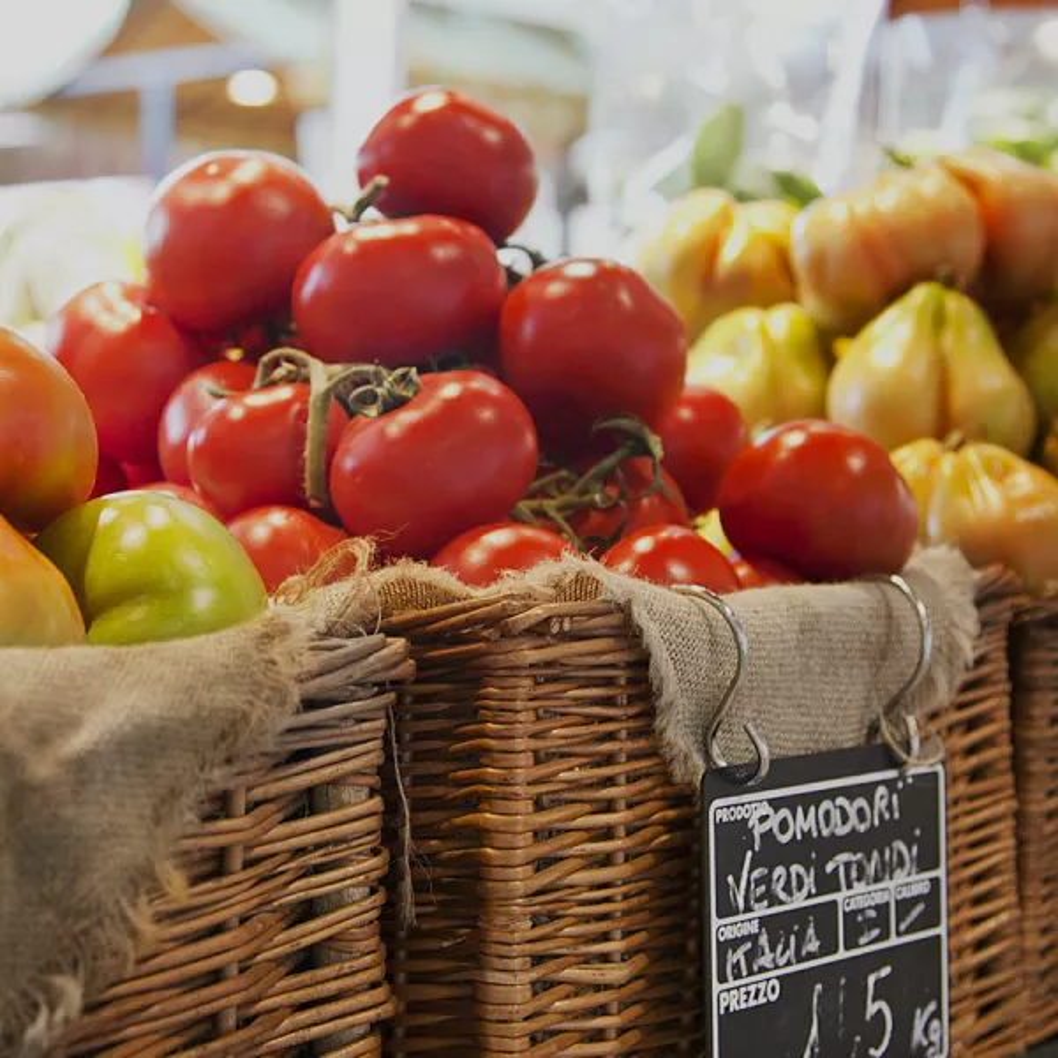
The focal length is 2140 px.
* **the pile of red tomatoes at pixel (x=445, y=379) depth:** 31 inches
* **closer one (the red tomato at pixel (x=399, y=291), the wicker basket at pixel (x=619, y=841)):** The wicker basket
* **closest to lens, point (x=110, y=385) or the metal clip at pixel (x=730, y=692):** The metal clip at pixel (x=730, y=692)
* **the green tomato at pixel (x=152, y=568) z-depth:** 25 inches
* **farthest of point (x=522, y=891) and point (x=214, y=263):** Point (x=214, y=263)
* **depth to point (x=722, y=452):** 36 inches
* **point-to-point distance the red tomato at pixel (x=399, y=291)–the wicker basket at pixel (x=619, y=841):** 9 inches
